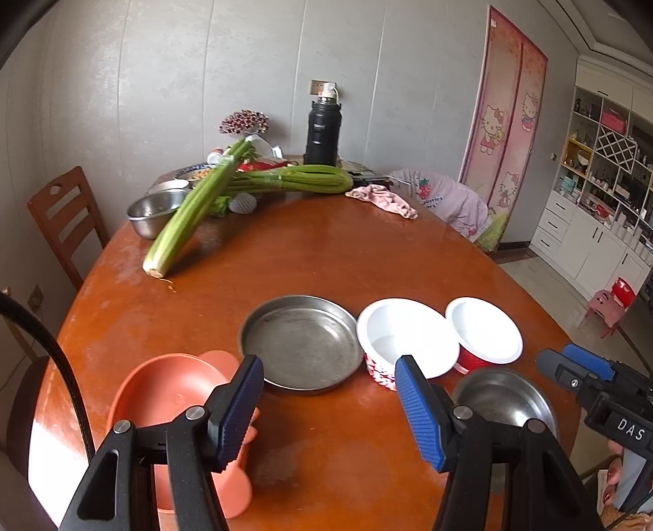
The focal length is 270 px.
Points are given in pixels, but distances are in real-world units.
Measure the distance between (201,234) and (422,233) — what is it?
481 mm

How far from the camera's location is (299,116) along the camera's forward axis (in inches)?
42.31

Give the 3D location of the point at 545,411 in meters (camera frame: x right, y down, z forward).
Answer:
(0.239, 0.151, 0.182)

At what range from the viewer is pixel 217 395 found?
83mm

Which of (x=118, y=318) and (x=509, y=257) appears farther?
(x=509, y=257)

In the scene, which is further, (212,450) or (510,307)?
(510,307)

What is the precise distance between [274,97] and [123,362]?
1.13 m

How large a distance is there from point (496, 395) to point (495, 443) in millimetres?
229

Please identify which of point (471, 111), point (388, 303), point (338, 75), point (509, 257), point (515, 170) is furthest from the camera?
point (509, 257)

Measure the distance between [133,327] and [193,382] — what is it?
0.495 ft

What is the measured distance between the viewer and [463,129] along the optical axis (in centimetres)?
138.2

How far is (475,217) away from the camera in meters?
1.26

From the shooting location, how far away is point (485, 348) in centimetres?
29.4

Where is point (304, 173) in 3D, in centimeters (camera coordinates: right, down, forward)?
(-5.7, -23.7, 65.8)

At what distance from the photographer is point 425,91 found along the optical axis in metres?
1.17

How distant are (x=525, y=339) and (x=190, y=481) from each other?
0.45 metres

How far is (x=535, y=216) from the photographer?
227.2 centimetres

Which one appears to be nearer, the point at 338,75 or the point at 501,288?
the point at 501,288

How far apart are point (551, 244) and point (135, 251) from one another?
136.55 inches

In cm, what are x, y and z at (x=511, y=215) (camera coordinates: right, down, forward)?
(176.7, -52.8, 209.1)

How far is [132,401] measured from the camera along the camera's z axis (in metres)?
0.18

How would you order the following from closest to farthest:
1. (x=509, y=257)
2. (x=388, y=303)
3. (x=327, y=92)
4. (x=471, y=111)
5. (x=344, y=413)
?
(x=344, y=413), (x=388, y=303), (x=327, y=92), (x=471, y=111), (x=509, y=257)

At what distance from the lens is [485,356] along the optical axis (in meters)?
0.23
